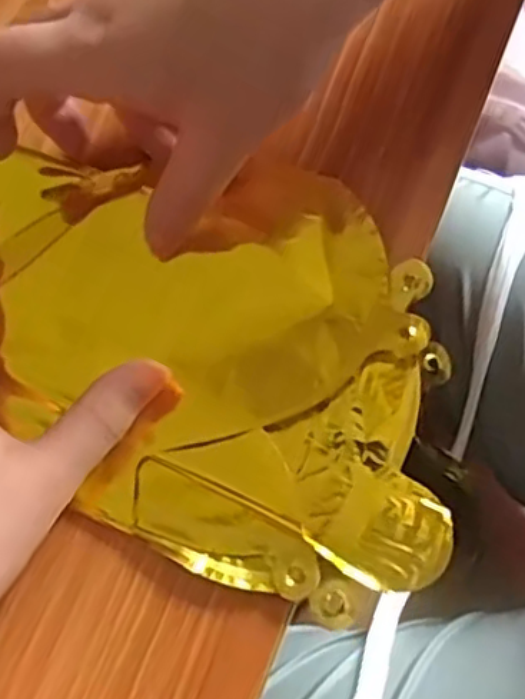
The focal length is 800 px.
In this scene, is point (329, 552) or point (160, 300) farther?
point (160, 300)

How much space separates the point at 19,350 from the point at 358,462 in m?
0.130

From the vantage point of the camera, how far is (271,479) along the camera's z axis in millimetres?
277

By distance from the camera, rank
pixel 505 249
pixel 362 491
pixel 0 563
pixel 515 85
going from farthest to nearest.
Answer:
pixel 515 85
pixel 505 249
pixel 362 491
pixel 0 563

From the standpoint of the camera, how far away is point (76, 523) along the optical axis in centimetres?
28.2

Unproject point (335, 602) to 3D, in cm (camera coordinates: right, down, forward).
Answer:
(2.4, 8.1, 26.8)

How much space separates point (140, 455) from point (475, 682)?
11.28 inches

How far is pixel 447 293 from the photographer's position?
526 mm

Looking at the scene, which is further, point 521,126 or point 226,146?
point 521,126

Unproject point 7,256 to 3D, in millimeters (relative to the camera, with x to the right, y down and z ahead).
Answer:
(-99, -36, 310)

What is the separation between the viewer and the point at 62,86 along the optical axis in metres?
0.252

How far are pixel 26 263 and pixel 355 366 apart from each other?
0.434 feet

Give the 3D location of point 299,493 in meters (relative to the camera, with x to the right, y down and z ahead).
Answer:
(0.013, 0.048, 0.275)

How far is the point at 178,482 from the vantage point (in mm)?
281

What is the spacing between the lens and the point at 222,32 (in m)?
0.230

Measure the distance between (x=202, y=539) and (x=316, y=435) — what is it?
0.052 metres

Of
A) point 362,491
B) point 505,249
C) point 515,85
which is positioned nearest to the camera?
point 362,491

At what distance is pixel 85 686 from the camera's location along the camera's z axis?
0.266 meters

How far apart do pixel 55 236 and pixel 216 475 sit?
0.370 feet

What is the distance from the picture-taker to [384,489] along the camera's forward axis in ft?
0.904

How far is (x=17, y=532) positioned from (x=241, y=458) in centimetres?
7.5

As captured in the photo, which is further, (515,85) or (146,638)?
(515,85)

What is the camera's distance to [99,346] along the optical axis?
0.968 ft
